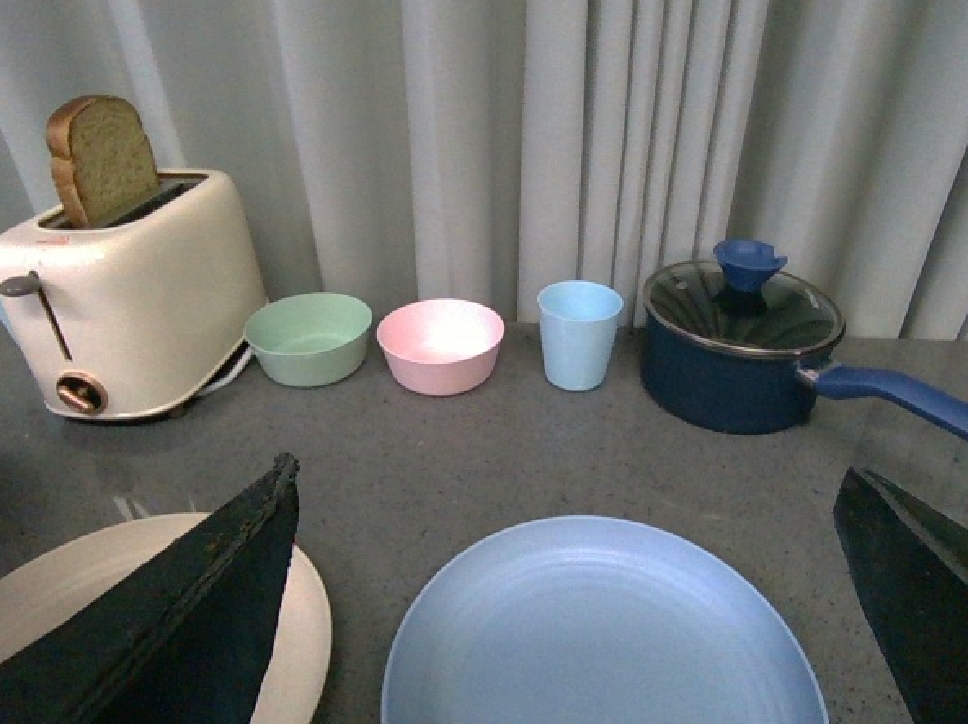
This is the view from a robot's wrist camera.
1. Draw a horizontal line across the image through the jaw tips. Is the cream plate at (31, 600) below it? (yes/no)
Yes.
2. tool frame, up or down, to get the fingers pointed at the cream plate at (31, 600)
down
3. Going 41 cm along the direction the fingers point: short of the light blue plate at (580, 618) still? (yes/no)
No.
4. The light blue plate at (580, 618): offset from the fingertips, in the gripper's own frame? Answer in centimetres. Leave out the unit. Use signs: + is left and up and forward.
[-3.3, -26.6, +17.4]
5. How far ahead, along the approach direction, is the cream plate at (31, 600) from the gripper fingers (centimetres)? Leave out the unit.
17.2
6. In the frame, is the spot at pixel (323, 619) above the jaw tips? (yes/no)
No.
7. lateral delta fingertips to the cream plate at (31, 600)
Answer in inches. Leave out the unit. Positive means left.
+11.3
